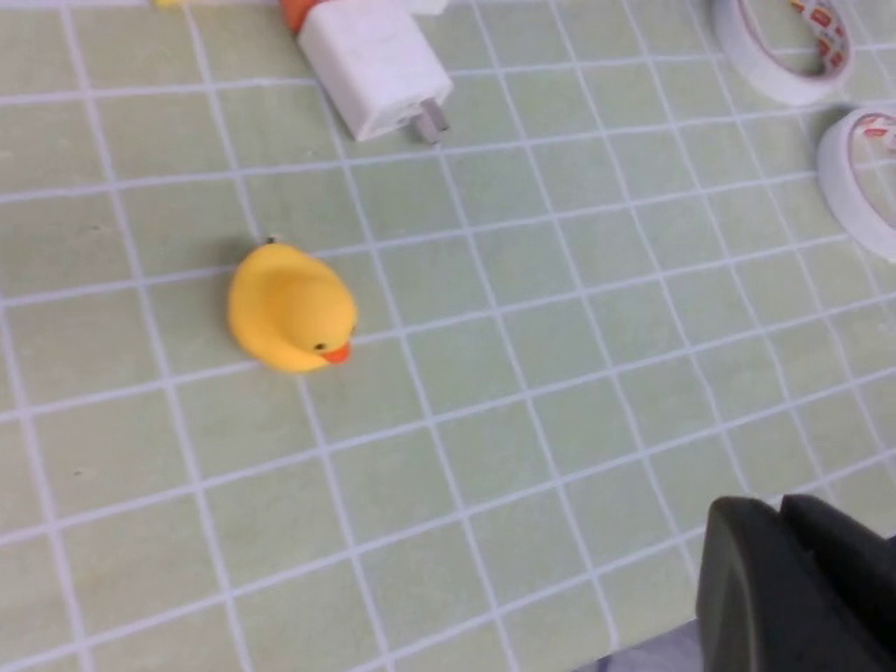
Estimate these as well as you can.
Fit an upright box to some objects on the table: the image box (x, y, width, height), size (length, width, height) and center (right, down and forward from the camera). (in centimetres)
yellow rubber duck: [228, 238, 129, 136], [5.3, 3.6, 4.0], [-6.1, -0.9, 31.4] cm

